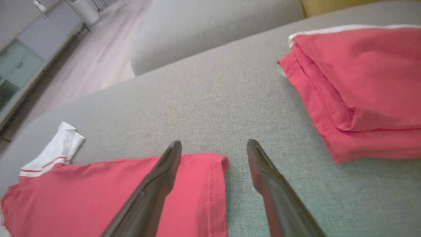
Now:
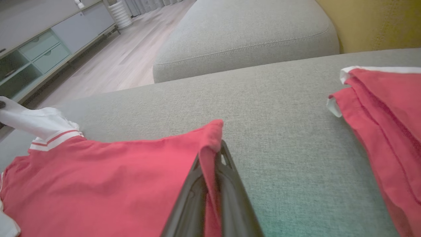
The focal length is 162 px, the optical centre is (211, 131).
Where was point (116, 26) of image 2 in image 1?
[84, 24]
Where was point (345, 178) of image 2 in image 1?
[293, 125]
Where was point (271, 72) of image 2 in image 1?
[237, 48]
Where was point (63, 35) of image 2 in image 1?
[31, 44]
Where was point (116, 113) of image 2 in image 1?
[105, 109]
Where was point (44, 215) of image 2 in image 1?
[64, 203]
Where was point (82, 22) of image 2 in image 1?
[48, 25]
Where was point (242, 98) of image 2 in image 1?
[213, 76]
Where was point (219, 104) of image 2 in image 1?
[194, 85]
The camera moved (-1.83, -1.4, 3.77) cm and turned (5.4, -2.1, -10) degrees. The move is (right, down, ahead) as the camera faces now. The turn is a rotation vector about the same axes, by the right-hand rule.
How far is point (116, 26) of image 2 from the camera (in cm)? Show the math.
In image 1: (84, 24)
Lens distortion: too large to triangulate
Depth by eye ≈ 256.2 cm
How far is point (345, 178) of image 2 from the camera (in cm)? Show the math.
In image 1: (293, 125)
Lens distortion: small
With the camera's turn undone = (293, 125) rotated by (-5.4, 2.1, 10) degrees = (299, 155)
Shift in x = 299 - 345 = -46 px
Pixels from centre = 299 - 211 = 88 px
Depth = (focal length · move right - pixels from centre · move ahead) / shift = (162 · (-1.83) - 88 · 3.77) / (-46) = (-296.46 - 331.76) / (-46) = -628.22 / (-46) = 13.7 cm
